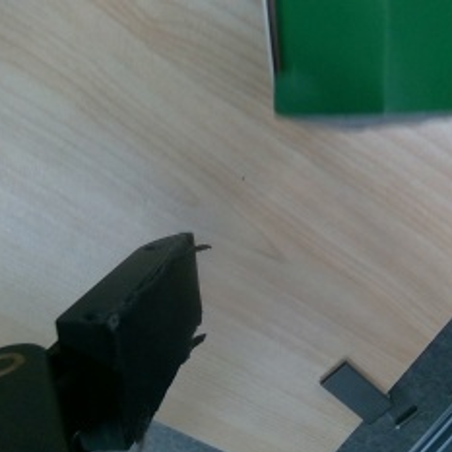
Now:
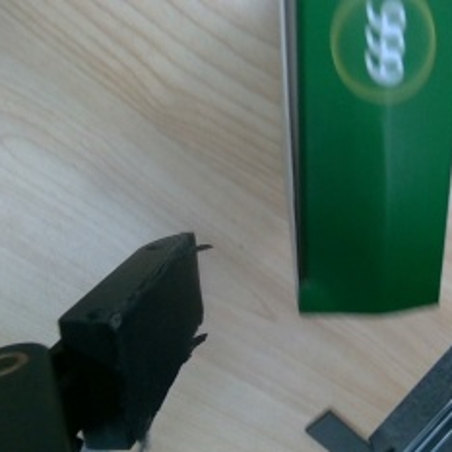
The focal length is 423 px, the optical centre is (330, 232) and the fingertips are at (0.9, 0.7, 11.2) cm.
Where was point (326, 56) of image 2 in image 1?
out of view
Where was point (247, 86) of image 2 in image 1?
out of view
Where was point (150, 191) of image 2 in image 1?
[143, 117]
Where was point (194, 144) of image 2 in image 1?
[188, 62]
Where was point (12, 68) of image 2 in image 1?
out of view
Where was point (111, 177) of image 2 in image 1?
[100, 102]
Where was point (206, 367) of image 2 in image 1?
[213, 315]
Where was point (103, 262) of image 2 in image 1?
[97, 199]
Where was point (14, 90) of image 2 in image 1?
out of view
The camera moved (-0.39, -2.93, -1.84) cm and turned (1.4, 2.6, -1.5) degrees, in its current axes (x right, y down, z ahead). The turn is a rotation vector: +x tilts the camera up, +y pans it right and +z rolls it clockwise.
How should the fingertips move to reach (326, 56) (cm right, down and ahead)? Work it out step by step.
Match in image 1: out of view, so can't triangulate
Depth by eye: about 6.3 cm
Right of the camera = (x - centre x) * depth / focal length = (326 - 330) * 6.3 / 423 = -0.1 cm
Down from the camera = (y - centre y) * depth / focal length = (56 - 232) * 6.3 / 423 = -2.6 cm
Offset = (right, down, depth) - fingertips = (-0.1, -2.6, 6.3) - (0.9, 0.7, 11.2) = (-1.0, -3.3, -4.9) cm
Would the fingertips close on that exact spot? no
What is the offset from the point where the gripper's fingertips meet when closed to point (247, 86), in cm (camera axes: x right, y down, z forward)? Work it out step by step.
Match in image 1: out of view, so can't triangulate
Depth by eye: about 19.5 cm
Right of the camera = (x - centre x) * depth / focal length = (247 - 330) * 19.5 / 423 = -3.8 cm
Down from the camera = (y - centre y) * depth / focal length = (86 - 232) * 19.5 / 423 = -6.7 cm
Offset = (right, down, depth) - fingertips = (-3.8, -6.7, 19.5) - (0.9, 0.7, 11.2) = (-4.7, -7.4, 8.3) cm
Would the fingertips close on that exact spot? no
